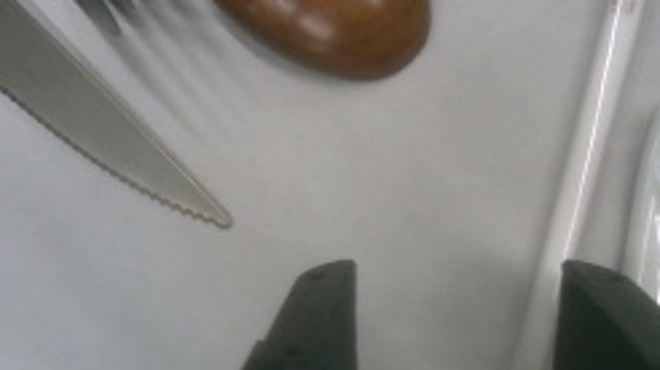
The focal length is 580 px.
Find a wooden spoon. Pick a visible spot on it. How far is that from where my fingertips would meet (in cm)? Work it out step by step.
Where the fingertips would meet: pixel (450, 310), depth ≈ 11.2 cm
Wooden spoon: pixel (328, 1), depth ≈ 11.9 cm
Forward = object depth − fingertip depth = 11.9 − 11.2 = 0.7 cm
Right of the fingertips ≈ -2.4 cm
Down from the fingertips ≈ -6.3 cm
Total distance = √(forward² + right² + down²) = √(0.7² + (-2.4)² + (-6.3)²) = 6.8 cm
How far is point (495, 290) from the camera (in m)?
0.123
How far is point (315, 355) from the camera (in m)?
0.074
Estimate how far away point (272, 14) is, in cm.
12.1
